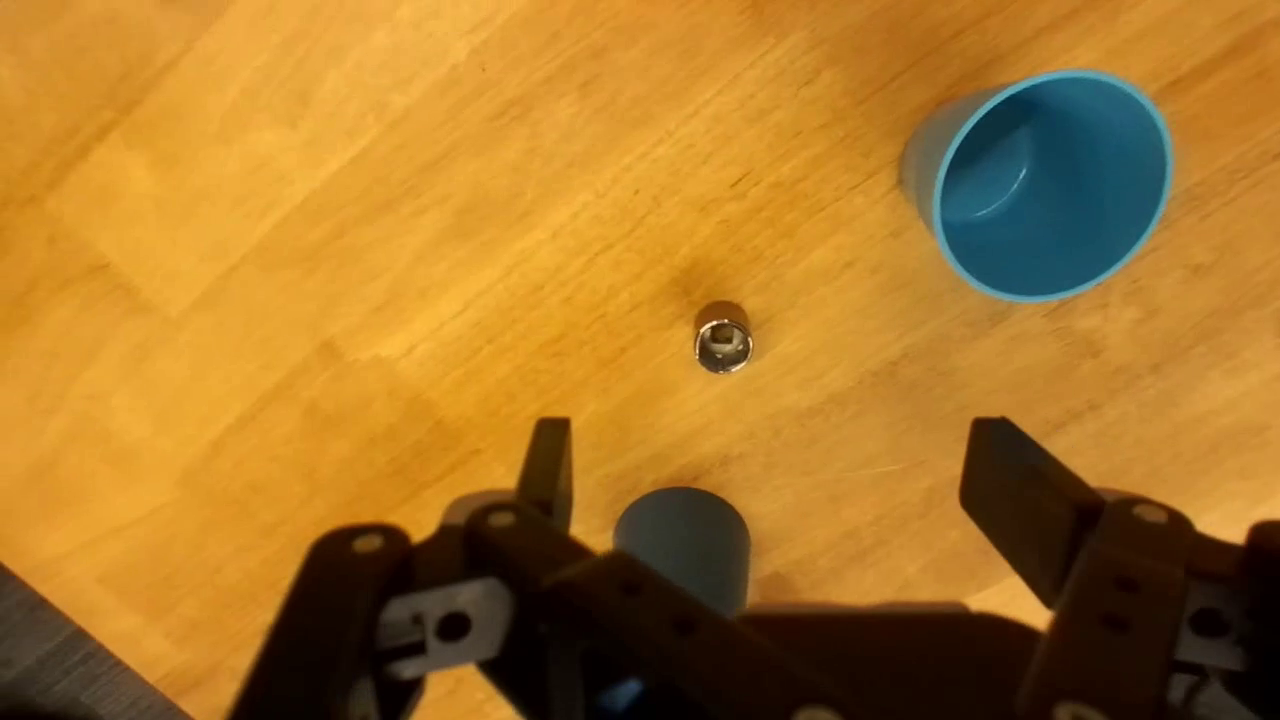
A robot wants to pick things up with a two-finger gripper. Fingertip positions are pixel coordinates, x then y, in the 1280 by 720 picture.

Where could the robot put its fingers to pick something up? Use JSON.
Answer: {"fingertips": [[671, 334], [772, 328]]}

